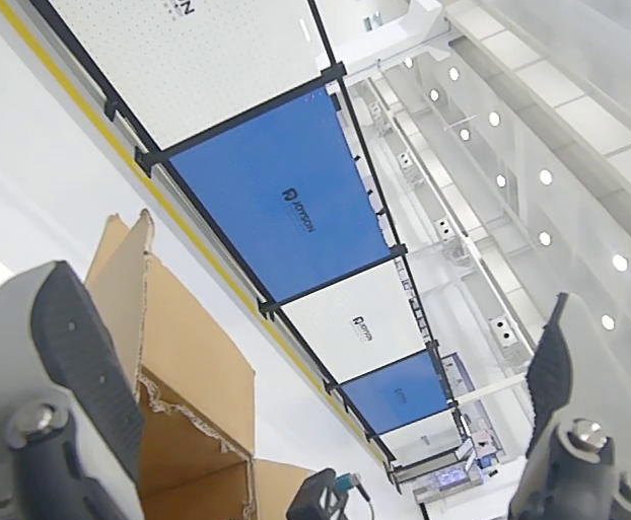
Tell me the distance from the viewpoint to the spot at pixel 275,412. Report lengths in feet. Answer in a sentence. Looking through the camera, the spot at pixel 275,412 is about 10.0 ft away.
Tell me the distance from the viewpoint to the spot at pixel 181,201. Report lengths in feet. Answer in a sentence. Looking through the camera, the spot at pixel 181,201 is about 9.4 ft away.
Tell me the distance from the viewpoint to the spot at pixel 329,143. Report lengths in feet. Answer in a sentence. Looking through the camera, the spot at pixel 329,143 is about 9.0 ft away.
Tell me the distance from the viewpoint to the spot at pixel 97,112. Report lengths in feet. Answer in a sentence. Looking through the camera, the spot at pixel 97,112 is about 7.6 ft away.
Tell me the distance from the viewpoint to the spot at pixel 274,263. Report lengths in feet. Answer in a sentence. Looking through the camera, the spot at pixel 274,263 is about 10.9 ft away.
Tell me the distance from the viewpoint to the spot at pixel 300,55. Report lengths in feet. Answer in a sentence. Looking through the camera, the spot at pixel 300,55 is about 7.8 ft away.
How far is the spot at pixel 275,412 to the spot at pixel 274,263 (feet)? Answer in a sentence. The estimated distance from the spot at pixel 274,263 to the spot at pixel 275,412 is 3.2 ft.
